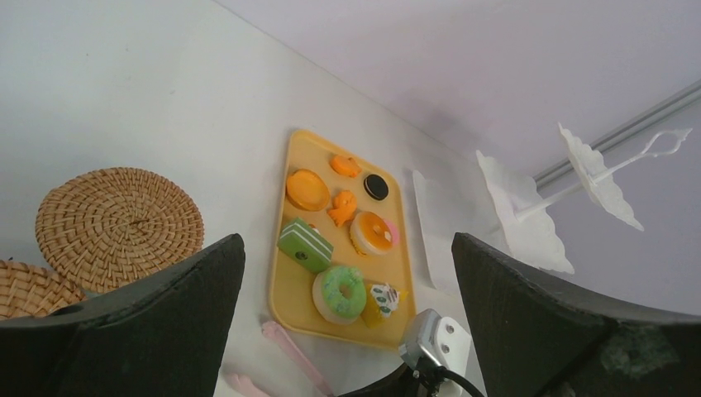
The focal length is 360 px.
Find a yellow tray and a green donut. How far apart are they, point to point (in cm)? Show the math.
Yellow tray: pixel (312, 150), depth: about 55.6 cm
Green donut: pixel (339, 287), depth: about 41.3 cm
Offset across the image: about 18.4 cm
Depth offset = 55.6 - 41.3 = 14.3 cm
Straight-line distance = sqrt(offset across the image^2 + depth offset^2) = sqrt(18.4^2 + 14.3^2) = 23.3 cm
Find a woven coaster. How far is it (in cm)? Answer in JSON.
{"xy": [120, 227], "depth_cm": 23.9}
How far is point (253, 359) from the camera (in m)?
0.34
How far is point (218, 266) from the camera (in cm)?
12.0
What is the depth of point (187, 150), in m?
0.41
